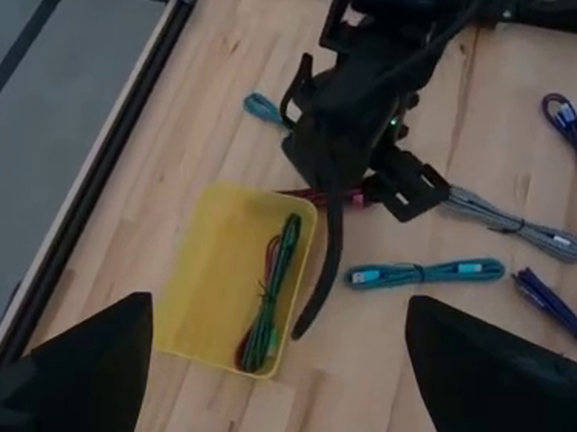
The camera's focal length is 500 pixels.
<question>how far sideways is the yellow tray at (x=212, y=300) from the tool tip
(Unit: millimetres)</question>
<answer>left: 47 millimetres</answer>
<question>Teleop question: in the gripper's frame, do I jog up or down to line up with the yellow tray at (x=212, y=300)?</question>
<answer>down</answer>
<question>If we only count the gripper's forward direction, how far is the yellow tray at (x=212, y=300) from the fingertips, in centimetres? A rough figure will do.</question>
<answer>about 40 centimetres</answer>
